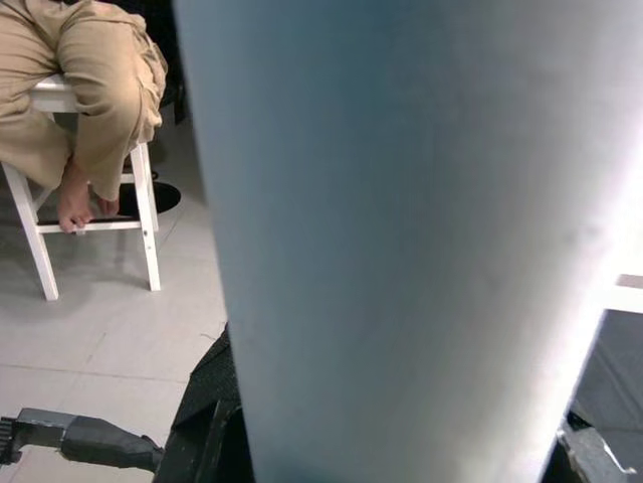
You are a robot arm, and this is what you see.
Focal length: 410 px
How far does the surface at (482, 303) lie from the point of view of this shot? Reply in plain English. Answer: In this image, the depth of the surface at (482, 303) is roughly 48 mm.
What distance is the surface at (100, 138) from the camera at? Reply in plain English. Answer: The z-distance from the camera to the surface at (100, 138) is 896 mm.
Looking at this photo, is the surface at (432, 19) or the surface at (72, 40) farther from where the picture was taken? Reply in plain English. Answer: Between the surface at (72, 40) and the surface at (432, 19), the one that lies farther from the camera is the surface at (72, 40).
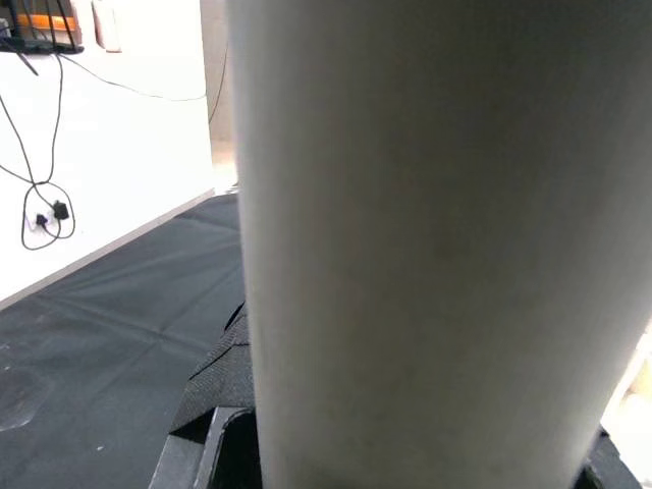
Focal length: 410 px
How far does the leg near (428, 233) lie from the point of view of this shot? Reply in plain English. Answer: In this image, the depth of the leg near (428, 233) is roughly 41 mm.
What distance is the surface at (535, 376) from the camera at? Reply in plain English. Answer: The z-distance from the camera to the surface at (535, 376) is 48 mm.
